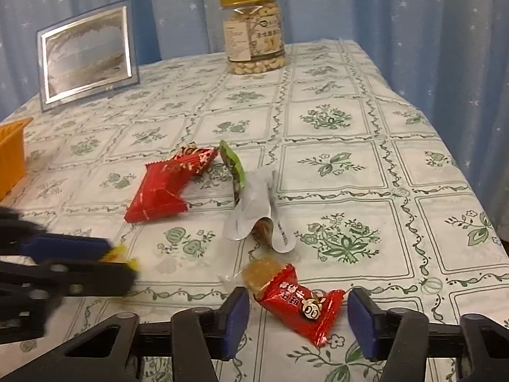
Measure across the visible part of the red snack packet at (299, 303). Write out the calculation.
Actual size ≈ 3.8 cm
Endpoints: (265, 286), (334, 321)
Size in the image = sqrt((334 - 265)^2 + (321 - 286)^2) = 77 px
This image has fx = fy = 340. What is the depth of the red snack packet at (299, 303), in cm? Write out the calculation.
Depth = focal length * actual size / size in the image = 340 * 3.8 / 77 = 16.8 cm
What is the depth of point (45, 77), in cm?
48.8
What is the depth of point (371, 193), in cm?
24.8
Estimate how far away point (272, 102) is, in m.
0.397
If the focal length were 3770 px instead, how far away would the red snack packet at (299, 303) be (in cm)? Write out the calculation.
Depth = focal length * actual size / size in the image = 3770 * 3.8 / 77 = 186.1 cm
